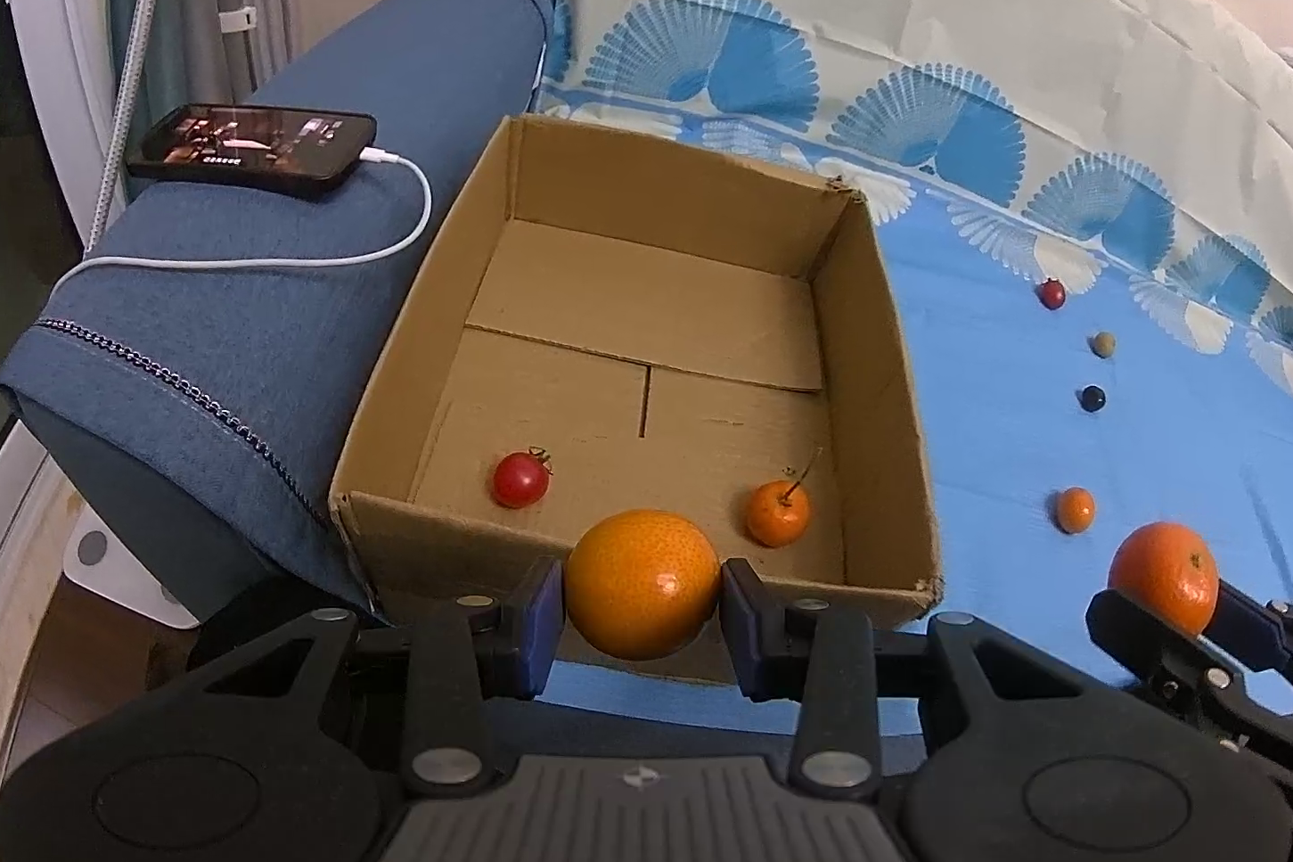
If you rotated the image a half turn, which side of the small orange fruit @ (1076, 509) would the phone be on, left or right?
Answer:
right
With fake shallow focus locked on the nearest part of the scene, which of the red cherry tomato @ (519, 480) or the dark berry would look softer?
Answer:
the dark berry
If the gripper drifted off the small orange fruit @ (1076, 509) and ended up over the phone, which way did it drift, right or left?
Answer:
left
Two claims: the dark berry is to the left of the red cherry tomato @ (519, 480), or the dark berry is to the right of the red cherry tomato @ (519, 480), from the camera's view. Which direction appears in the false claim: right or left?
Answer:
left
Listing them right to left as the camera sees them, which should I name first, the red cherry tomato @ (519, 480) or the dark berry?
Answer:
the dark berry
